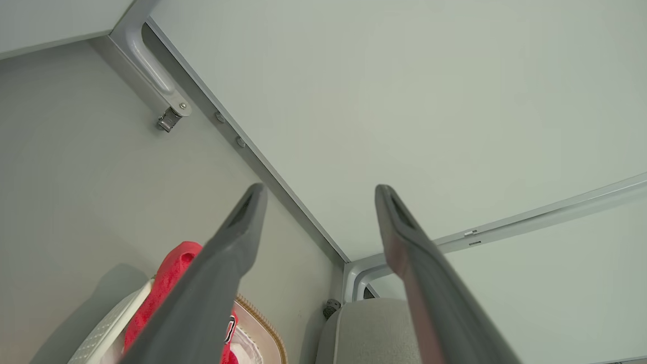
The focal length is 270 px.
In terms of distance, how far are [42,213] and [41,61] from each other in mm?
281

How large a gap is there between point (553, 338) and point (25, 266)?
5.318 ft

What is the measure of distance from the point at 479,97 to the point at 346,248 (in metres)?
0.598

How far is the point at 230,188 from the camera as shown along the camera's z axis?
2.337ft

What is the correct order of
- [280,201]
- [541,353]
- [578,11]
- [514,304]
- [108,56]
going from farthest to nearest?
[541,353] > [514,304] > [280,201] > [108,56] > [578,11]

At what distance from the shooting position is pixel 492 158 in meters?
0.678

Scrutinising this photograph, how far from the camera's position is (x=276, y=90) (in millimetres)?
643

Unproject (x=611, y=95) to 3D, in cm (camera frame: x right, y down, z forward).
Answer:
(60.3, -18.1, 55.2)

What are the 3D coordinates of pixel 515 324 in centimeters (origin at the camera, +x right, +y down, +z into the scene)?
(75.3, 56.1, 106.2)

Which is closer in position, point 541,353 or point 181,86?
point 181,86

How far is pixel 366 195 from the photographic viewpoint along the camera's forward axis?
796 millimetres

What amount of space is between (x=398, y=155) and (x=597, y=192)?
1.718 feet

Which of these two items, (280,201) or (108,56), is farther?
(280,201)

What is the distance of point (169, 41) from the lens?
606mm

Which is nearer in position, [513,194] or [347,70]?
[347,70]

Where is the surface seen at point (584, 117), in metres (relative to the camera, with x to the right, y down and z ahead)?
(0.576, -0.141, 0.590)

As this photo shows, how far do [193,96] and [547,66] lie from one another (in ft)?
2.710

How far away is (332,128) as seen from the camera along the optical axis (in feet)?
2.240

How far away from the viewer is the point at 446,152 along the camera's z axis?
2.244 feet

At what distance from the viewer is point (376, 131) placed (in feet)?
2.211

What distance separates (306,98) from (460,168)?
431 mm

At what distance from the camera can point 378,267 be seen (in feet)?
3.197

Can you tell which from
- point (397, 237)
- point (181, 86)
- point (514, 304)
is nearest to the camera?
point (397, 237)
